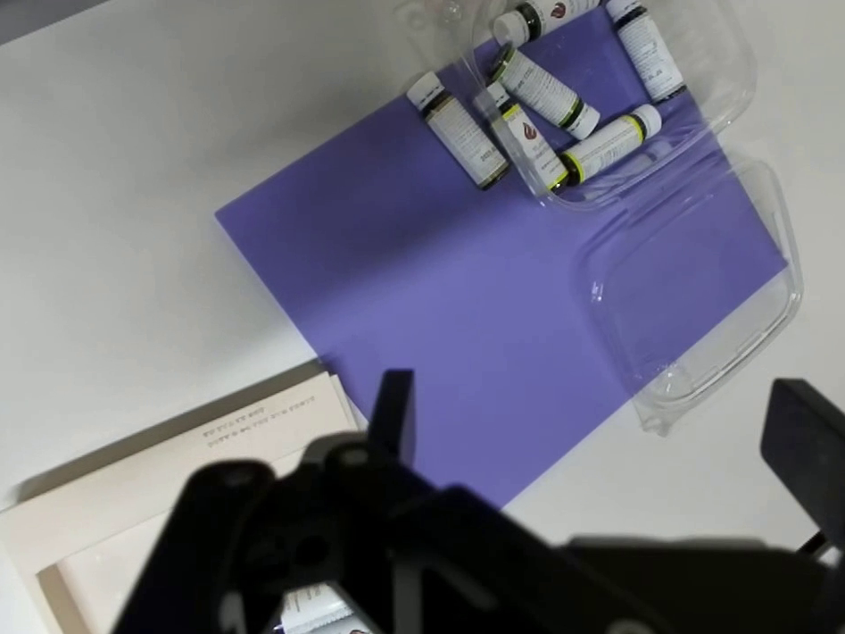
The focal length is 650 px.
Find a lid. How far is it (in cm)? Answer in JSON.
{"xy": [687, 275], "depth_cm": 48.3}
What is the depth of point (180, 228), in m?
0.384
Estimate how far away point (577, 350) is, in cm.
45.6
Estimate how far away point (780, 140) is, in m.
0.508
